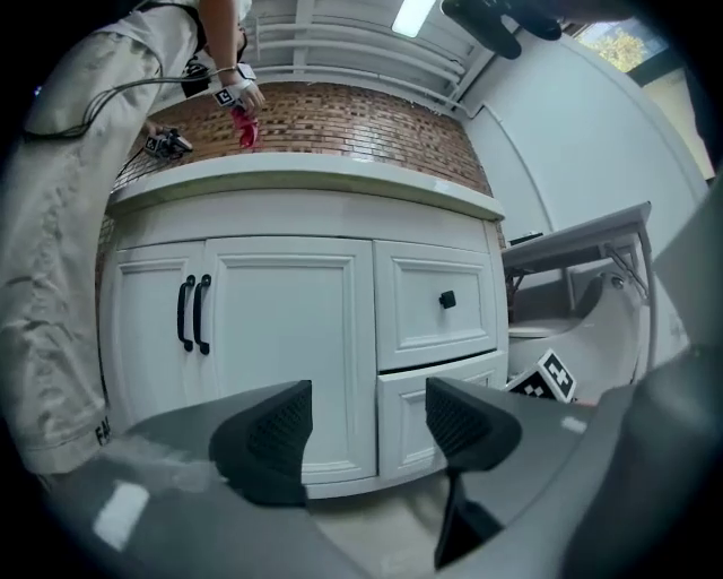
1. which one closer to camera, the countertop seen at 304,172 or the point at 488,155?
the countertop seen at 304,172
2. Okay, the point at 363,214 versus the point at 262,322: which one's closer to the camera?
the point at 262,322
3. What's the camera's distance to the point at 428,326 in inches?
11.4 in
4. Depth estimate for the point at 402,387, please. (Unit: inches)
10.0 in
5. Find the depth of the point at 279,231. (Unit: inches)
9.9 in
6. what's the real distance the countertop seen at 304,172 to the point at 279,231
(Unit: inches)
4.1 in
